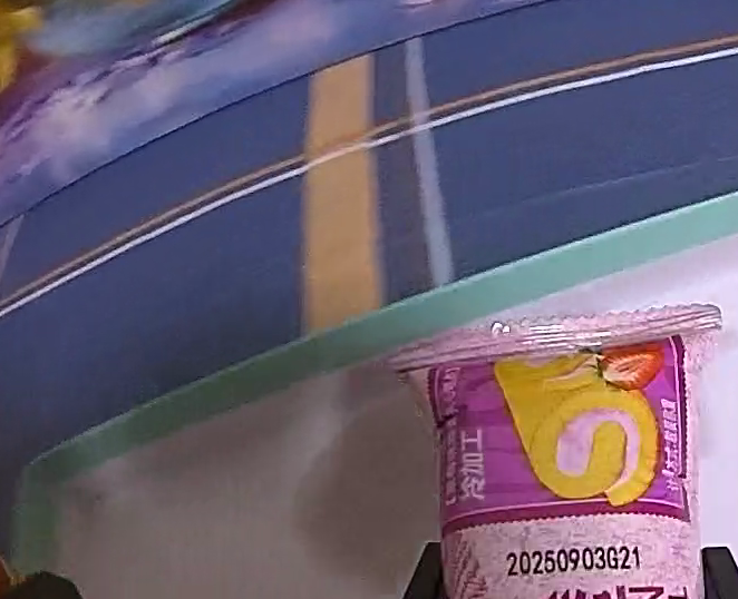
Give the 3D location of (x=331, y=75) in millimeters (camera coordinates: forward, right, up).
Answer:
(297, -21, 100)

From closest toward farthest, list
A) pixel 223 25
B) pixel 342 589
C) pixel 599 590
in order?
pixel 599 590
pixel 342 589
pixel 223 25

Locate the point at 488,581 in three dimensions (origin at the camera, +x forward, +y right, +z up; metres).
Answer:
(0.093, 0.016, -0.041)

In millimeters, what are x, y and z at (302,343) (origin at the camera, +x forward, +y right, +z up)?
(174, -17, -11)

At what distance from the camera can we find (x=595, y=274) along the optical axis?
162mm

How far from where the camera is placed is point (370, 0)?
27.9 centimetres

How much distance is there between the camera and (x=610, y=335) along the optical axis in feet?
0.35

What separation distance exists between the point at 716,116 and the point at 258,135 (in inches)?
7.30

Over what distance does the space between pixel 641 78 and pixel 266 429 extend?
175 mm

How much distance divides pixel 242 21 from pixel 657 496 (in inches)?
10.58

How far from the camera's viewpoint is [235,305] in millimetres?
238

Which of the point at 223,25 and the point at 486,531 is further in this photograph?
the point at 223,25

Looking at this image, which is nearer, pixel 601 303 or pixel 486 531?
pixel 486 531

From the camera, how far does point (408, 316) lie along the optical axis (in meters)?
0.17

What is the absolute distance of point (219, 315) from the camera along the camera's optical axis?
9.39 inches

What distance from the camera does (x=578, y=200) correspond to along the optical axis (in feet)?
0.67

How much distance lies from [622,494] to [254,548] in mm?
119

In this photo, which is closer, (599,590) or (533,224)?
(599,590)

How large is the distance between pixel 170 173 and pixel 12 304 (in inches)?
4.04

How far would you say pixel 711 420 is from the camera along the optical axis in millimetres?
148

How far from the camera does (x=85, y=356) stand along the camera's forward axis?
0.26 meters

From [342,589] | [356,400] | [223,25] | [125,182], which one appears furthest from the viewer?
[125,182]

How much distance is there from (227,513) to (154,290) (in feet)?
0.35
